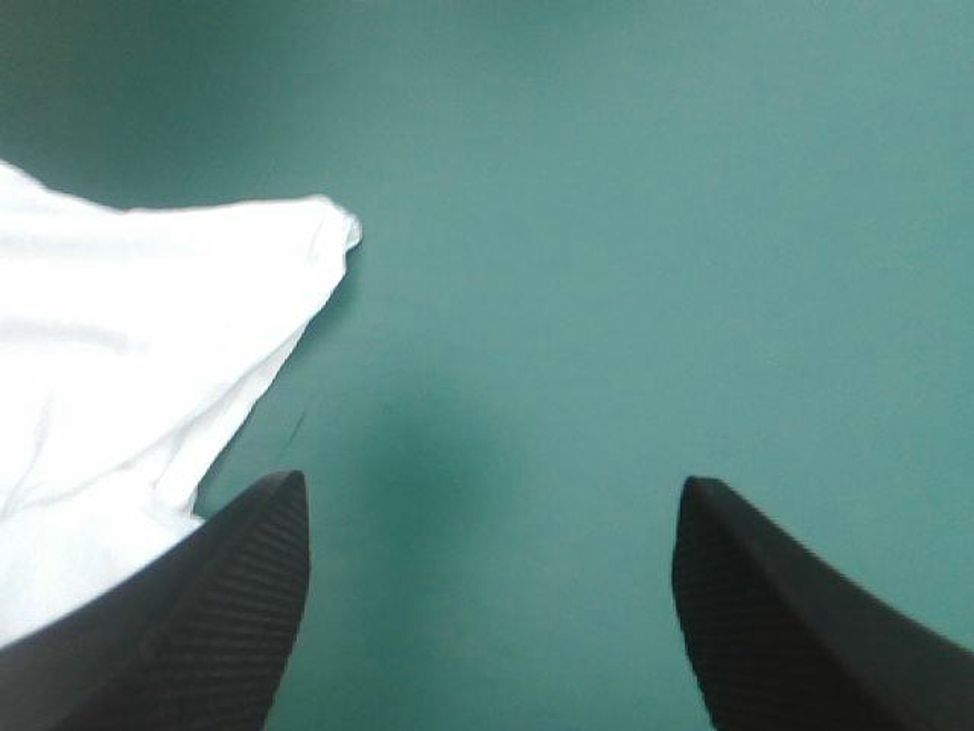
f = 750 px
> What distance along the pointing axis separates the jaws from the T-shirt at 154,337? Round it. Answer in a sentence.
The gripper's remaining advance to be level with the T-shirt at 154,337 is 19 cm.
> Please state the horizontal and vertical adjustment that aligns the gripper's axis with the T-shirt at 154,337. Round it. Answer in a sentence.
To center the T-shirt at 154,337 on the tool axis, the gripper moves 14 cm to the left and 4 cm down.
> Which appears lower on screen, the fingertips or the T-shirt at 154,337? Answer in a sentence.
The fingertips are lower in the camera image.
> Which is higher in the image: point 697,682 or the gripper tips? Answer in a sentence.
The gripper tips are higher in the image.
